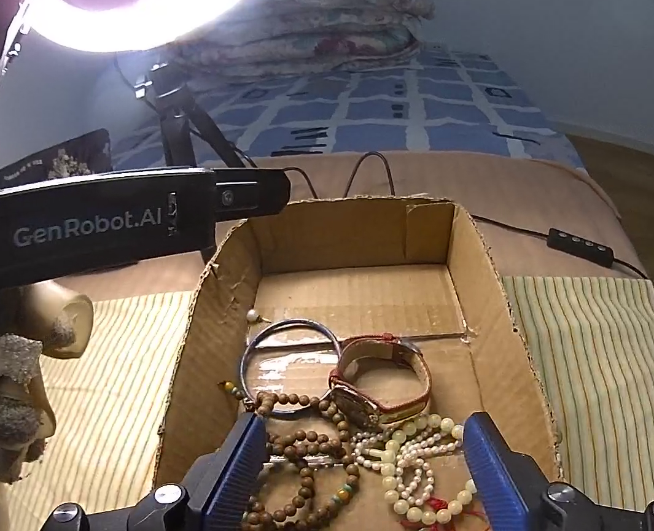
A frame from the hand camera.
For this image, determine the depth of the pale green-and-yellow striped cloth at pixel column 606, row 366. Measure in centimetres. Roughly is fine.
The distance between the lens and the pale green-and-yellow striped cloth at pixel column 606, row 366 is 20 cm.
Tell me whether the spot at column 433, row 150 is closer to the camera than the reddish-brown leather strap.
no
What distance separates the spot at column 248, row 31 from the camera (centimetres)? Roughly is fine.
The distance between the lens and the spot at column 248, row 31 is 90 cm.
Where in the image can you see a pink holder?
I'd need a view that shows the pink holder, and this one doesn't.
